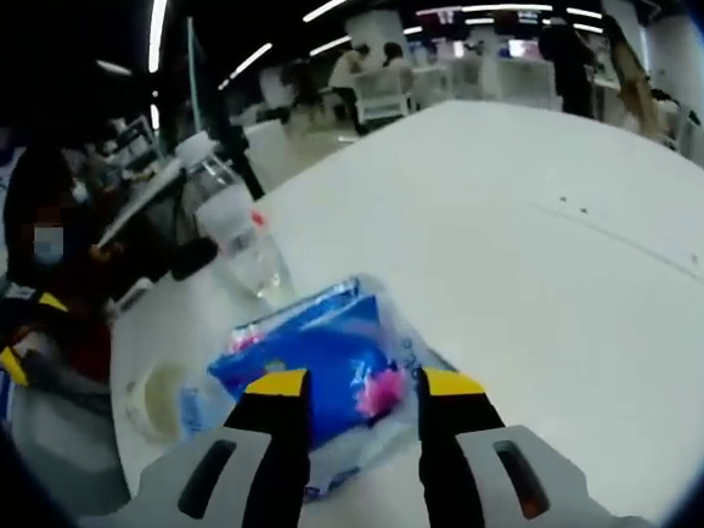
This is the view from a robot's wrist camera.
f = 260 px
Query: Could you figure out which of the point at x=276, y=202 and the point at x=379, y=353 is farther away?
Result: The point at x=276, y=202
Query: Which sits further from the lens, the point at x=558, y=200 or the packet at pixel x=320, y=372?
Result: The point at x=558, y=200
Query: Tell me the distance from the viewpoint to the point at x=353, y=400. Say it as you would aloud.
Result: Fourteen centimetres
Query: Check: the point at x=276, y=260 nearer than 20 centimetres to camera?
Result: No
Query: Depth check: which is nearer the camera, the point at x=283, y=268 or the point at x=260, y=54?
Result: The point at x=283, y=268
